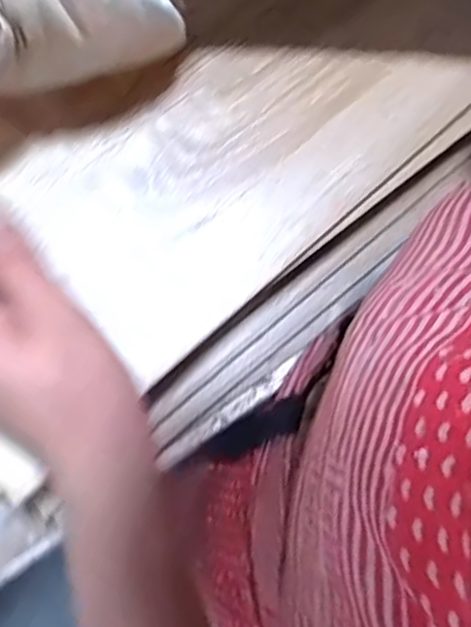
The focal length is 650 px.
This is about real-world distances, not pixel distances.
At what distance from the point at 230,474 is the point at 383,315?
264mm

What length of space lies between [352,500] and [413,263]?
0.106 m

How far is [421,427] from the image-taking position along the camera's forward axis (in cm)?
21.3

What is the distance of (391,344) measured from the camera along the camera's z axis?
0.256 m

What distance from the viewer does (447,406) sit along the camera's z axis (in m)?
0.206

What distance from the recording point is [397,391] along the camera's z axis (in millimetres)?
234

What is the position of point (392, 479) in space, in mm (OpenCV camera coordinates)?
(44, 45, 218)

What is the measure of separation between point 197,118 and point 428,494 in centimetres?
24.3

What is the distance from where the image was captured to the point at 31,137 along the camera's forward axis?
0.339m

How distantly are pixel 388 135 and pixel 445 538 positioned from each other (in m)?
0.257

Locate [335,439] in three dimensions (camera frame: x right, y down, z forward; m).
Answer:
(0.033, 0.041, 0.257)

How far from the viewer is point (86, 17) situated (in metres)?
0.247

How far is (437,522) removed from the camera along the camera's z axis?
19.5 cm

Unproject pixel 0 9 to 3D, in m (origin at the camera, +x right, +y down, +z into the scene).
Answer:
(-0.092, -0.120, 0.230)

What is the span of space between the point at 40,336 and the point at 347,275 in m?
0.266

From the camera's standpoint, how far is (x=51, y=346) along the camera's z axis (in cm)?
23.7

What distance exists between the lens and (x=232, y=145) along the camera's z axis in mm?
373
